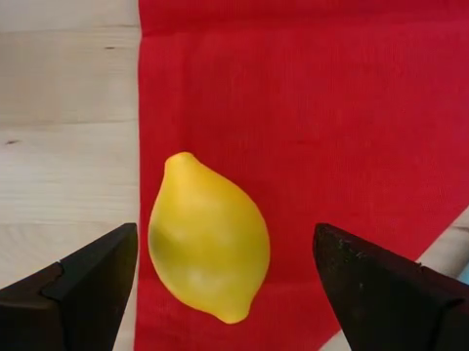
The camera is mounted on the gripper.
Could you tell me how far to the left or right the lemon at x=208, y=239 is from the fingers?

Left: 0.4 centimetres.

